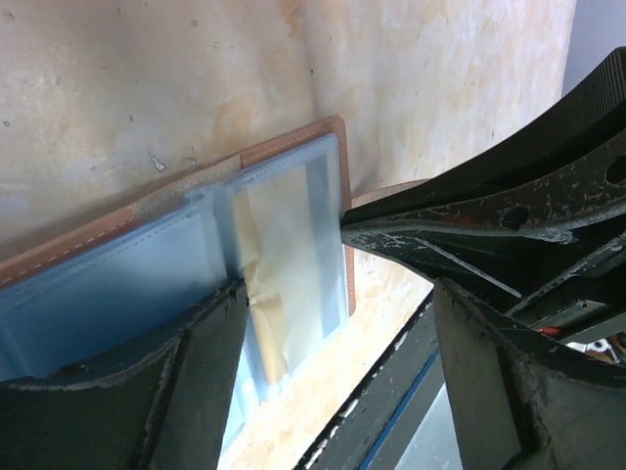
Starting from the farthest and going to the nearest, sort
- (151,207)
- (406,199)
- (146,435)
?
(406,199), (151,207), (146,435)

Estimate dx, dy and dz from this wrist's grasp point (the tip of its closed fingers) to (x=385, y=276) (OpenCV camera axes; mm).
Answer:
(35, 6, 106)

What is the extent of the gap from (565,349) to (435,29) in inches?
7.91

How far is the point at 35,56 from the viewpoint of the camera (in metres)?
0.093

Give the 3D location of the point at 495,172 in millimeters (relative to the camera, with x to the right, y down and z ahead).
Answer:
(63, -22, 143)

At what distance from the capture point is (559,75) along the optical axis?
0.516 meters

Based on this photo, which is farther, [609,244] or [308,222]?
[308,222]

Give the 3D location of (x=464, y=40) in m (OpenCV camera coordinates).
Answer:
(0.097, -0.124, 0.263)

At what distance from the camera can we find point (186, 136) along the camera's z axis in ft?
0.412

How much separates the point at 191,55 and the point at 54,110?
4.0 centimetres

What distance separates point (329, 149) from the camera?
17.2 centimetres

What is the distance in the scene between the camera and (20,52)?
0.297 feet

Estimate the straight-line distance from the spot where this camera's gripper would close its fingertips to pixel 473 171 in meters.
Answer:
0.065

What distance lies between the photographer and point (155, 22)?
0.110m

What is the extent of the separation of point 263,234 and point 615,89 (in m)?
0.115

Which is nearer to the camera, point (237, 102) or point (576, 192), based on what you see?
point (576, 192)

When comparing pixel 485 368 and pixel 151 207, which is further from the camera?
pixel 151 207

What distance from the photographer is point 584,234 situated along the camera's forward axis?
0.401ft

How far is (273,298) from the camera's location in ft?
0.537

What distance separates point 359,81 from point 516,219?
0.309 feet

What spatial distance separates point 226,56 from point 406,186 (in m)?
0.106

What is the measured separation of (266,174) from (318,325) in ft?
0.266

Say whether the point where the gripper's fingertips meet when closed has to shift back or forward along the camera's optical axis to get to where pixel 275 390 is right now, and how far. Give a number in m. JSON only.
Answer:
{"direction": "forward", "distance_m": 0.037}

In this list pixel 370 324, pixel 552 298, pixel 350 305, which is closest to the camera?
pixel 552 298

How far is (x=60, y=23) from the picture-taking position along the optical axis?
9.5 cm

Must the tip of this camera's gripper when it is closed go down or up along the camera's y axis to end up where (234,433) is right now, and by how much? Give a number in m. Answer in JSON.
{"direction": "down", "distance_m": 0.060}

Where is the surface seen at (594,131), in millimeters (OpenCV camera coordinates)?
(81, -30, 116)
